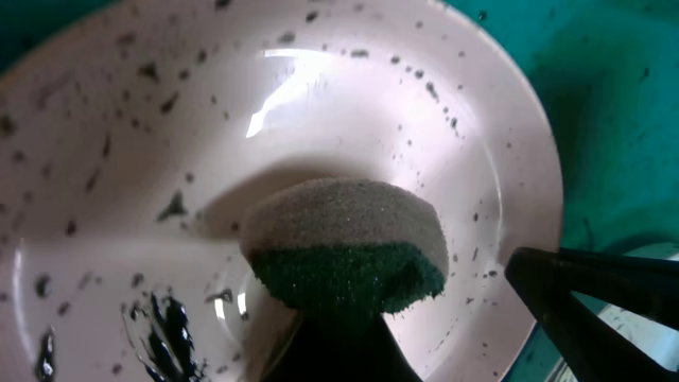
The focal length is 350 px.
range to the spot at pixel (108, 307) (metres)	0.09
the spot at pixel (185, 339) z-depth (metres)	0.11
depth at the spot at pixel (556, 283) (metres)	0.12
distance camera to the spot at pixel (592, 288) (metres)	0.11
the spot at pixel (93, 231) depth (metres)	0.09
estimated depth of the spot at pixel (91, 316) (metres)	0.09
camera-to-spot at pixel (116, 248) distance (metres)	0.09
